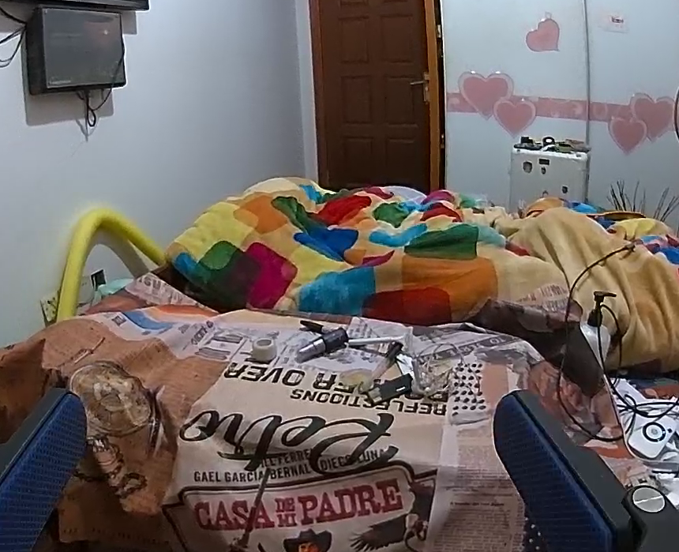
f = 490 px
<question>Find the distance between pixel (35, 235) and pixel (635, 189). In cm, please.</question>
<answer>270.3 cm</answer>
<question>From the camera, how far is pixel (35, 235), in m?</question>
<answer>1.344 m</answer>
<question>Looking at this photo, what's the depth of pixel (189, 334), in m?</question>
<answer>0.807 m</answer>
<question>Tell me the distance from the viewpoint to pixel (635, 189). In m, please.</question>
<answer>2.199 m</answer>
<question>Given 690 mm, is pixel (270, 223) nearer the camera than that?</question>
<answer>no</answer>
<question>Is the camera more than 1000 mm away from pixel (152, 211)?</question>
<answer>yes</answer>
